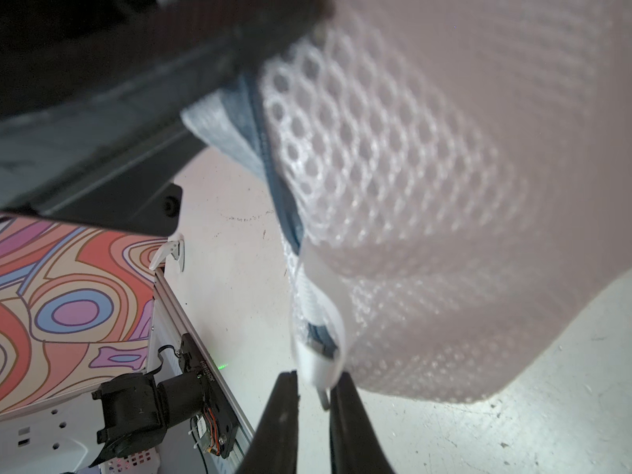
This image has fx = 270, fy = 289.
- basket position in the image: not in this picture
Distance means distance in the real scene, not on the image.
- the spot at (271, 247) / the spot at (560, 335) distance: 258 millimetres
